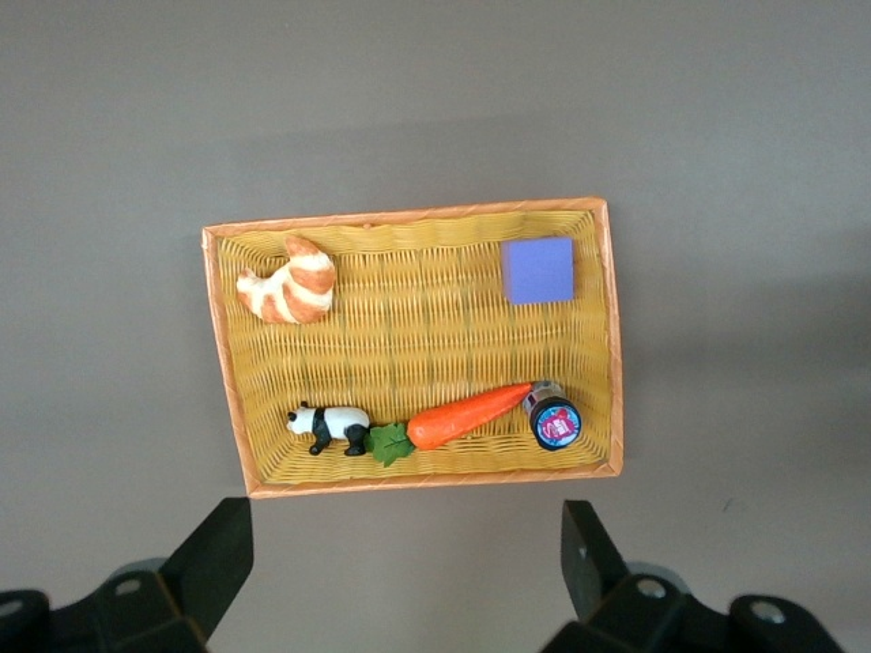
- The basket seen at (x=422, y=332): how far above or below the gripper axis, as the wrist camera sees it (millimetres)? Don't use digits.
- Up by twenty-five millimetres.
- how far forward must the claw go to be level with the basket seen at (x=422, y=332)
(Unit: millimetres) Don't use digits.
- Four hundred twenty-six millimetres.
